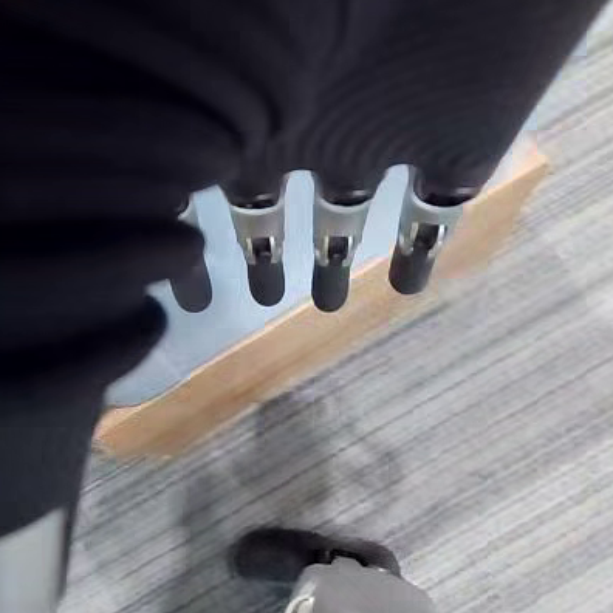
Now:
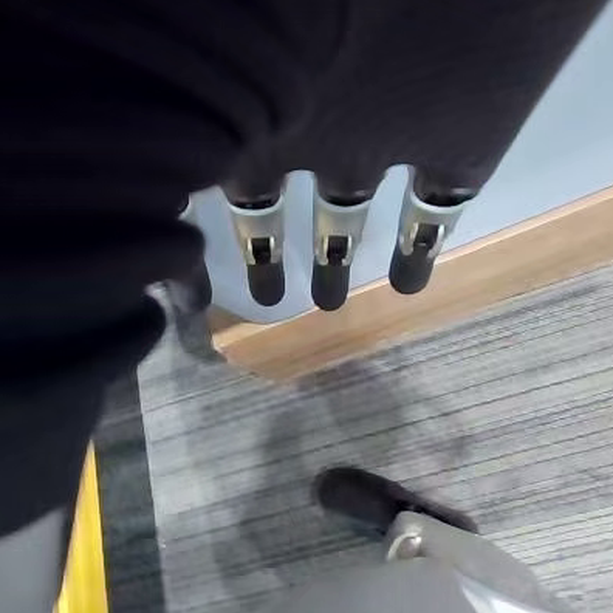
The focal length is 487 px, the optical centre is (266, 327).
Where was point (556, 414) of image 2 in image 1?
[438, 426]
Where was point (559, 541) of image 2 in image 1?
[467, 546]
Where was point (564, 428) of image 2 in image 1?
[447, 437]
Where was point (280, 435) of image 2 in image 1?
[189, 510]
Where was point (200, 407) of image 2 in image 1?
[94, 503]
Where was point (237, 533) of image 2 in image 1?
out of view
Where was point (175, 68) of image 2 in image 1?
on the gripper
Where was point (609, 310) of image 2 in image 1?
[460, 321]
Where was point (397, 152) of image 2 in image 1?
on the gripper
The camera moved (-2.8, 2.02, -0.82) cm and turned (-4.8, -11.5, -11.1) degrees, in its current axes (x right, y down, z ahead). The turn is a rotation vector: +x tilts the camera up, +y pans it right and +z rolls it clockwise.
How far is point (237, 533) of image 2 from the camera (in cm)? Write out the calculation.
Same point in image 1: out of view, so can't triangulate
Estimated depth ≈ 59.6 cm
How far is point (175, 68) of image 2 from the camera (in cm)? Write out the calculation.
Same point in image 1: it moves with the camera, so can't triangulate
Estimated depth ≈ 6.0 cm
